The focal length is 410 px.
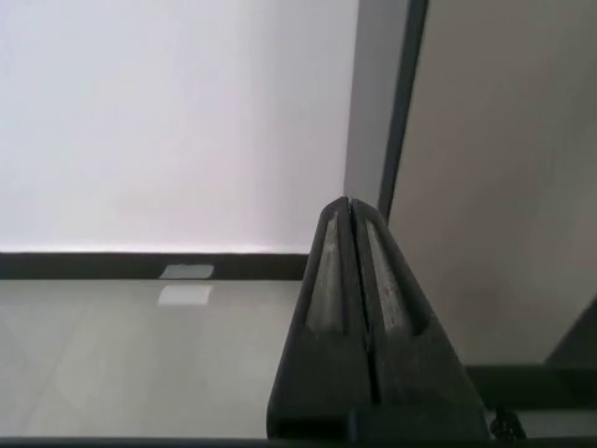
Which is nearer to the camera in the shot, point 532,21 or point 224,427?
point 532,21

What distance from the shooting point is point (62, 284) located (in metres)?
0.583

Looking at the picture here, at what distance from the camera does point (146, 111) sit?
1.405 ft

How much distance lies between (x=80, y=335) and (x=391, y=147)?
1.604 feet

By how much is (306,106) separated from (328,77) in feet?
0.123

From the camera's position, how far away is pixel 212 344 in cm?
51.5

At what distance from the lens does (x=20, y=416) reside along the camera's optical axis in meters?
0.456

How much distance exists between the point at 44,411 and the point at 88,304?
0.142 meters

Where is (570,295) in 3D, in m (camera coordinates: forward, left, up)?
(0.302, -0.210, -0.055)

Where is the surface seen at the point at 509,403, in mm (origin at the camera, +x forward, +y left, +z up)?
(431, -232, -198)

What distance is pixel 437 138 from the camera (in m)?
0.209

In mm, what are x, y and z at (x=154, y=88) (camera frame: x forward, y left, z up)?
(411, 142, 134)

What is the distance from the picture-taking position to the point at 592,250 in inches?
10.51

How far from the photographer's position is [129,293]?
570 millimetres

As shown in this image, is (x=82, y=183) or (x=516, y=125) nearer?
(x=516, y=125)

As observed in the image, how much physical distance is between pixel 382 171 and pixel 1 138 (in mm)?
438

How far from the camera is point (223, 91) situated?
41.1 centimetres

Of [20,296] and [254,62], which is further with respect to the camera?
[20,296]

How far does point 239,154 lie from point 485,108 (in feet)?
1.016

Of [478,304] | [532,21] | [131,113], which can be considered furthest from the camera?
[131,113]

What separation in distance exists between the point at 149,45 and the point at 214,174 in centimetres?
15.1

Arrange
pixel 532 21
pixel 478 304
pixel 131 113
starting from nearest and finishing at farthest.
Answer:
pixel 532 21, pixel 478 304, pixel 131 113

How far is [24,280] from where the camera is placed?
59.0 cm
